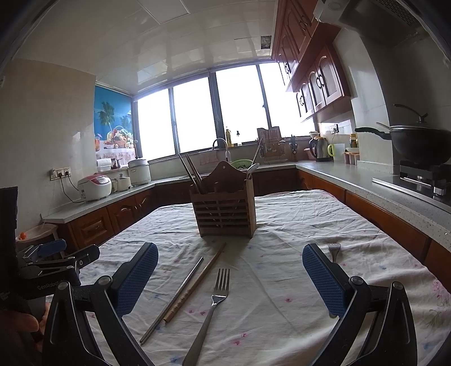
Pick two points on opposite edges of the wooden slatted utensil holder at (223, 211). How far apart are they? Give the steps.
Actual span ≈ 19.0 cm
Edge pixels: (219, 162), (225, 235)
Span in the image = sqrt((225 - 219)^2 + (235 - 162)^2) = 73 px
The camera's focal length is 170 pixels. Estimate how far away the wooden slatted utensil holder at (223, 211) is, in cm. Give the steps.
Distance = focal length * actual span / span in the image = 170 * 19.0 / 73 = 44.2 cm
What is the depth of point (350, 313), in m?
0.041
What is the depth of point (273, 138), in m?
1.821
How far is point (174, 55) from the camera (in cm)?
151.9
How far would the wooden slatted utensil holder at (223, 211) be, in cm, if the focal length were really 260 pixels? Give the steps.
Distance = focal length * actual span / span in the image = 260 * 19.0 / 73 = 67.7 cm
